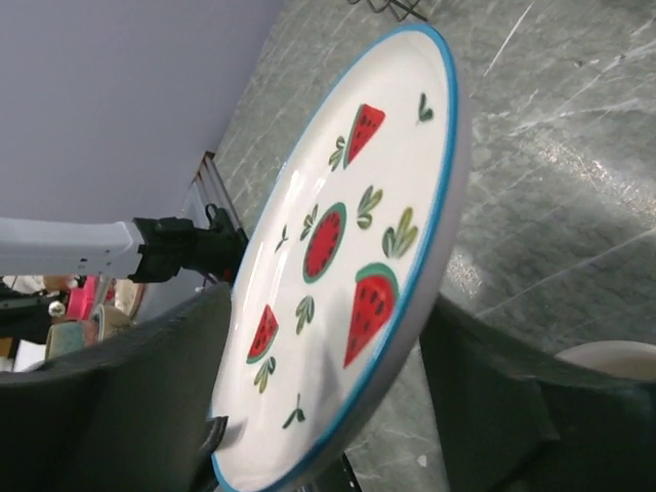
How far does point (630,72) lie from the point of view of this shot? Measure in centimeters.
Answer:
Approximately 24.6 cm
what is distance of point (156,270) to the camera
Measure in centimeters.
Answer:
Approximately 54.2 cm
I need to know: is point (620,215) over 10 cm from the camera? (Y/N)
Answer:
Y
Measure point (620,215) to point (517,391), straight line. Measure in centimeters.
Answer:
Approximately 22.1 cm
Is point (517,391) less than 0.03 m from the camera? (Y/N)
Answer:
N
